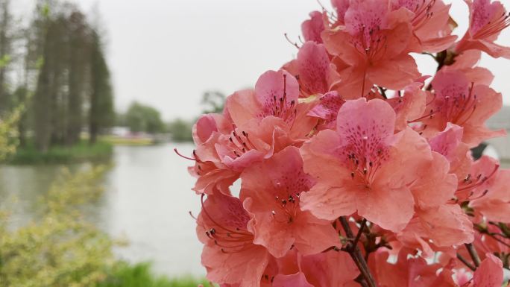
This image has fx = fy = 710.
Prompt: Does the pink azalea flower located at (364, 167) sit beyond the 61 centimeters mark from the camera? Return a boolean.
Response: False

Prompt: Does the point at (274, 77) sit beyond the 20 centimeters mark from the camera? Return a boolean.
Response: True

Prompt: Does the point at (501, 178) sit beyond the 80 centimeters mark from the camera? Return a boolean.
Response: False

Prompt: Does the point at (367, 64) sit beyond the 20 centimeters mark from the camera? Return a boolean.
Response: True

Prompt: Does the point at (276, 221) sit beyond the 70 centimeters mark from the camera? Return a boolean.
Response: False

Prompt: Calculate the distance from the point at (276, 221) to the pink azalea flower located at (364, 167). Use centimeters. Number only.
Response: 4.6

